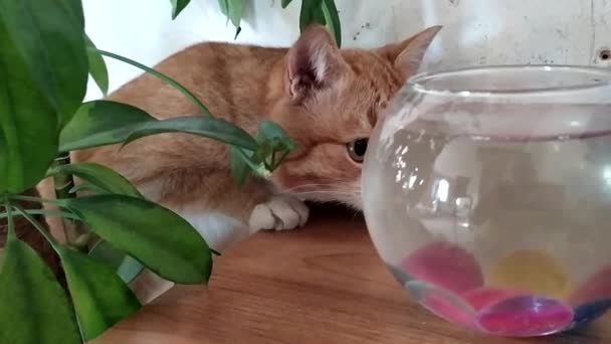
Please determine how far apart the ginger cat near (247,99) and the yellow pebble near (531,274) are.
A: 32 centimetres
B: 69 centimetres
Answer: A
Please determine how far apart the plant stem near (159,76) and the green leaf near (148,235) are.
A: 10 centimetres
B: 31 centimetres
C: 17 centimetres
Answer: A
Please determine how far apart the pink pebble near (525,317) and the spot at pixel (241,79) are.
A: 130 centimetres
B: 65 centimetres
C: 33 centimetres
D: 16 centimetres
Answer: C
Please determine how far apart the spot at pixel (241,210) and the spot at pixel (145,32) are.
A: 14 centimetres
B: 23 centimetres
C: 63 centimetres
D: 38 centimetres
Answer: B
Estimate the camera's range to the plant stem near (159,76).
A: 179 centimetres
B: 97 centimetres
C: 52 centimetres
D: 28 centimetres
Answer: C
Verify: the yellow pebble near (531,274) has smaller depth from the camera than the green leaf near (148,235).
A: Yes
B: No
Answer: A
